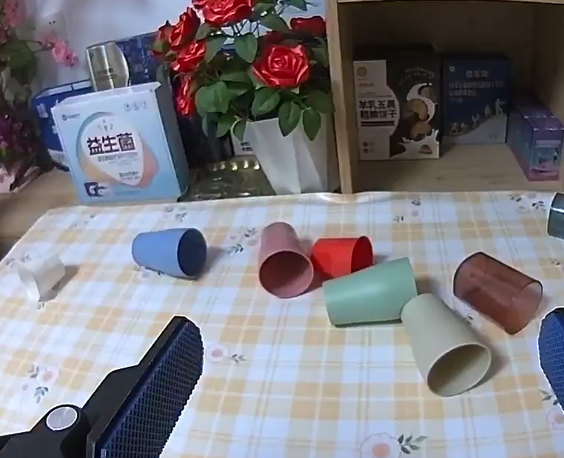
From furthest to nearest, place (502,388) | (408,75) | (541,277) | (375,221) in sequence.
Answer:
1. (408,75)
2. (375,221)
3. (541,277)
4. (502,388)

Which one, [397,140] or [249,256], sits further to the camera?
[397,140]

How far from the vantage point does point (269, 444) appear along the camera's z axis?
0.42 meters

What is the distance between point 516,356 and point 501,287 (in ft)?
0.27

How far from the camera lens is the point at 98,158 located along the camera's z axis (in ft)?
3.08

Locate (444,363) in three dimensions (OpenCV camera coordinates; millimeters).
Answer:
(167, 146, 452)

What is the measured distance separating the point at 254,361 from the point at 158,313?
0.17 meters

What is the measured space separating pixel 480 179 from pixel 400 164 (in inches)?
6.83

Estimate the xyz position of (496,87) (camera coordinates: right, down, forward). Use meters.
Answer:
(0.457, -0.308, 0.883)

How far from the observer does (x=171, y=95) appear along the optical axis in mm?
936

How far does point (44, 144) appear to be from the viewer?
1197mm

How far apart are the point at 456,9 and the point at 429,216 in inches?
19.93

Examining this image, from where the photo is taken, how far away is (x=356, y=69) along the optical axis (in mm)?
856

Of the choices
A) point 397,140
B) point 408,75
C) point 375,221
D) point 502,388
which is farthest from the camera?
point 397,140

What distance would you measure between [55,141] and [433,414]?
118.8cm

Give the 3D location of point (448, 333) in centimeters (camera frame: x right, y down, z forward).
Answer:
(15.9, 10.4, 41.8)

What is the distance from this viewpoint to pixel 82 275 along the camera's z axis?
72.0cm

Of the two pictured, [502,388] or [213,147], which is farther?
[213,147]

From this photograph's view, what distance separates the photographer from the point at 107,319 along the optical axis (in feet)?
2.03

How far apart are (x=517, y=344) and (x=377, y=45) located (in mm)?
722

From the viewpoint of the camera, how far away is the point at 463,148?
0.95 metres

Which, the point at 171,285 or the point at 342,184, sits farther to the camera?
the point at 342,184

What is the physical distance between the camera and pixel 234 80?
0.65 metres
